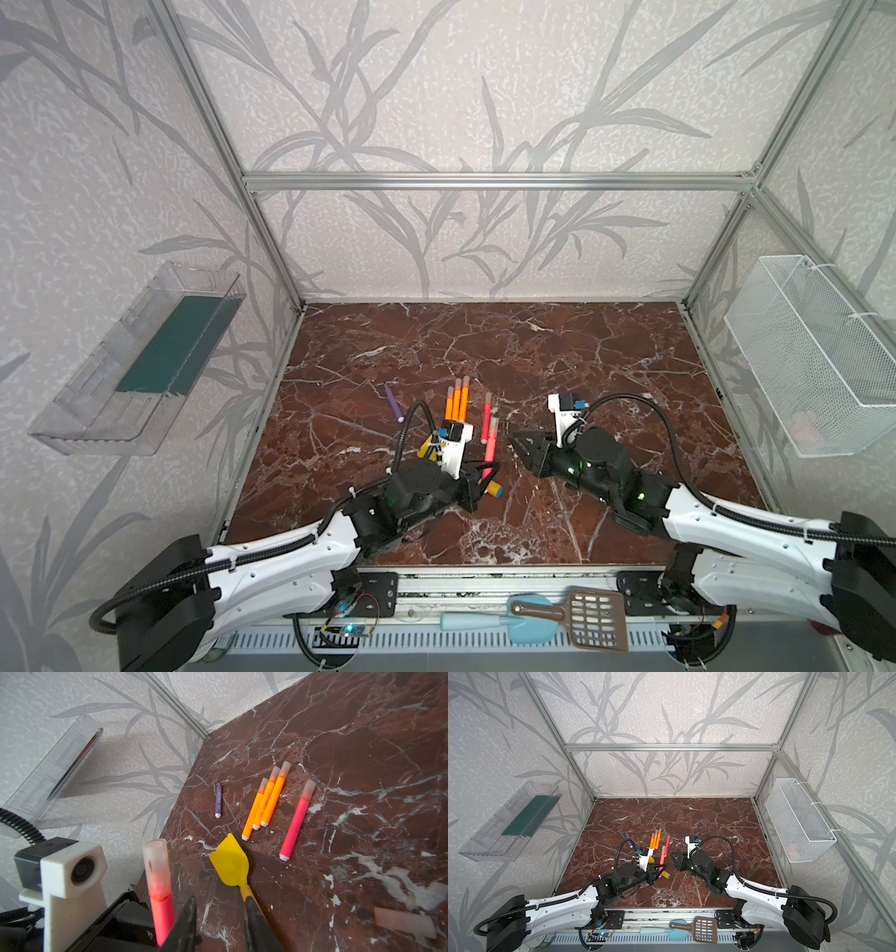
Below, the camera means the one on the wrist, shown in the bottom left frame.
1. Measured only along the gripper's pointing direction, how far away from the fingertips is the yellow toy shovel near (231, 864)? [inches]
The yellow toy shovel near (231, 864) is 6.9in ahead.
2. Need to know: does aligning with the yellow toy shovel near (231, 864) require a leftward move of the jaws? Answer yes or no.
no
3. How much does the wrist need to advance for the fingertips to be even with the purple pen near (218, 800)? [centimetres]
Still 33.8cm.
